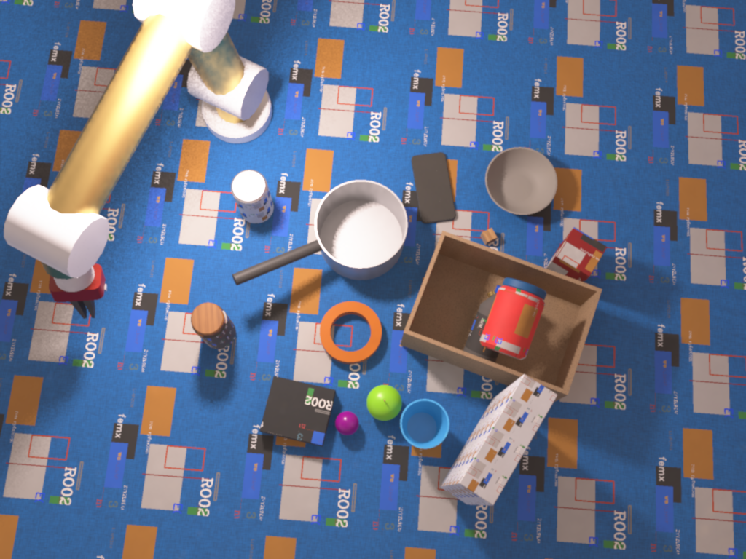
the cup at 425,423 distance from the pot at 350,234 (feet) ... 1.3
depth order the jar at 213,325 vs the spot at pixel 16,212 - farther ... jar at 213,325
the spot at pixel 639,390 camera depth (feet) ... 5.1
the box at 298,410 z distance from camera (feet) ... 5.0
